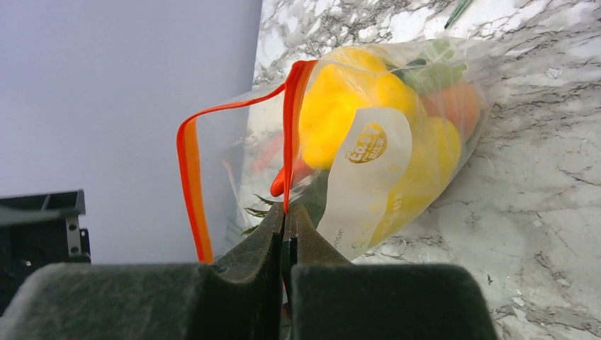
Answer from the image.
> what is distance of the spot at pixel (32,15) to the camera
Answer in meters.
0.550 meters
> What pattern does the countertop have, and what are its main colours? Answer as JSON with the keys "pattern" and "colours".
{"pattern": "marbled veins", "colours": ["white", "grey"]}
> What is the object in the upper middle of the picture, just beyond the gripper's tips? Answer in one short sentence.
It is a clear plastic bag with colourful produce-like items inside.
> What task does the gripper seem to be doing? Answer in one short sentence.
It seems to be gripping the edge of a clear plastic bag, perhaps to open or close it.
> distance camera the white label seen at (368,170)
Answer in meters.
0.171 meters
